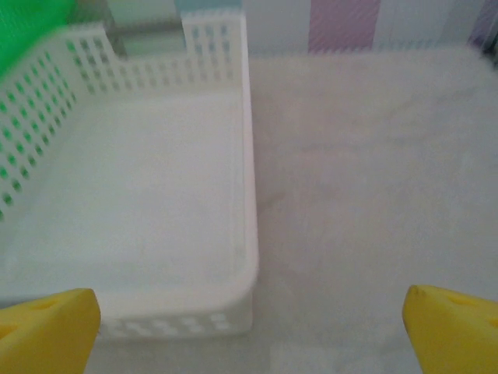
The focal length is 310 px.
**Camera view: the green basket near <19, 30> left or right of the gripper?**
Should be left.

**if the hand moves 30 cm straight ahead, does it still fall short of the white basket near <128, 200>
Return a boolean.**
false

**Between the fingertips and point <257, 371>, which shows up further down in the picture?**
Point <257, 371> is further down in the picture.

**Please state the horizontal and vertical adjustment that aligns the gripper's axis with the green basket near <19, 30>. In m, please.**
You'd move 0.203 m left and 0.079 m up.

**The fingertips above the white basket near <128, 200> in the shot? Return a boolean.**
False.

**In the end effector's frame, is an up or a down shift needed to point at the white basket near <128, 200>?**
It's down in the gripper's frame.

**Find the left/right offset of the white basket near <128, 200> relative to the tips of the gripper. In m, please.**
Best guess: 0.101 m left.

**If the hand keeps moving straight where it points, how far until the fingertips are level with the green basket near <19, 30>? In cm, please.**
23.4 cm along the approach axis.

